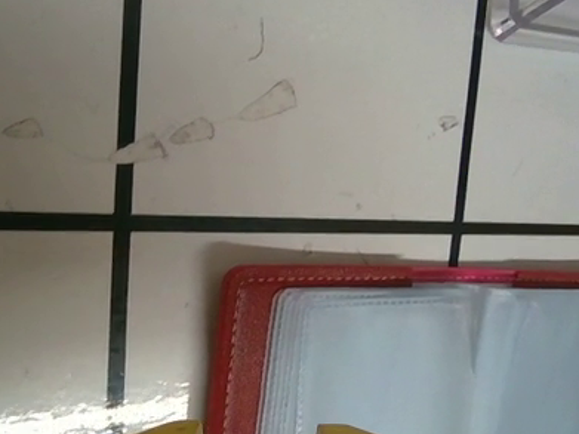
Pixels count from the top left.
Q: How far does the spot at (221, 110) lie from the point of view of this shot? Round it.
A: Approximately 5in
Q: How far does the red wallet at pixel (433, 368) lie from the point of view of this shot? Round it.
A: Approximately 6in
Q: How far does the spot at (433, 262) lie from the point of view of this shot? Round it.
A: Approximately 7in
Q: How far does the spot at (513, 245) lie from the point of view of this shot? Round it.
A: Approximately 7in
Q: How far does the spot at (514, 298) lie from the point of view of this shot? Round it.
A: Approximately 7in
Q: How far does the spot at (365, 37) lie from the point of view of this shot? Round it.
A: Approximately 6in
